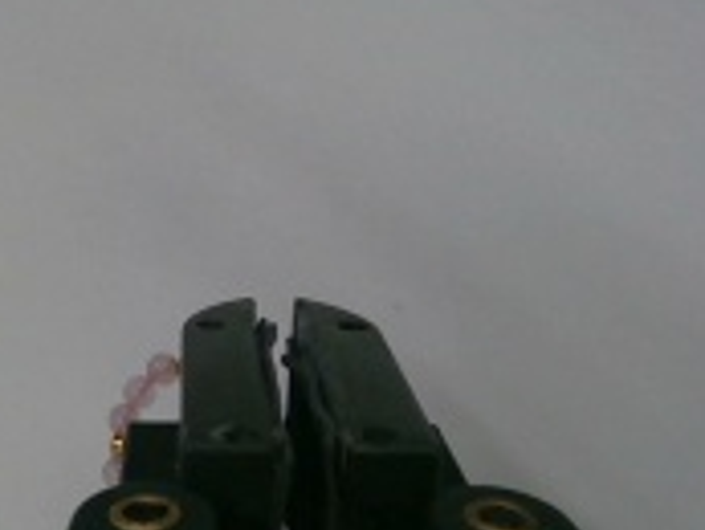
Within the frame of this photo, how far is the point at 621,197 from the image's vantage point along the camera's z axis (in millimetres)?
188

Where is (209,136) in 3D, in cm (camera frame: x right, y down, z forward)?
(-3.3, -2.9, 19.9)

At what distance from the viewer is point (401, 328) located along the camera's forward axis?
17.3cm

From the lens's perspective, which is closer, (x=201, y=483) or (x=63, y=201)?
(x=201, y=483)

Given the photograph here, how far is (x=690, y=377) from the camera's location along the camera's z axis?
0.552 ft

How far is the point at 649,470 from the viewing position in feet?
0.522

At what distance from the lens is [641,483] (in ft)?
0.518

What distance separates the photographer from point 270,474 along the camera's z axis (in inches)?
2.88

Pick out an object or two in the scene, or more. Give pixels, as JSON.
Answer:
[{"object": "beads", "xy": [136, 401]}]

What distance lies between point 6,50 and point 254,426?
0.173 meters

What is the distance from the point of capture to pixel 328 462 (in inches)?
3.01

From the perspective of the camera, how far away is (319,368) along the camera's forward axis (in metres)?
0.088

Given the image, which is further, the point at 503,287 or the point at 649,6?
the point at 649,6

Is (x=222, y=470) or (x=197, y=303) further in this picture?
(x=197, y=303)

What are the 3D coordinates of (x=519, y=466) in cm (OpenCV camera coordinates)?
(2.8, 3.5, 15.9)

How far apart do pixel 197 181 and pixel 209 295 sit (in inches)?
1.15

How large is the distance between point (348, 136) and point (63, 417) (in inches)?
3.38

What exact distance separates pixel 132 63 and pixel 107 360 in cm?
8.0
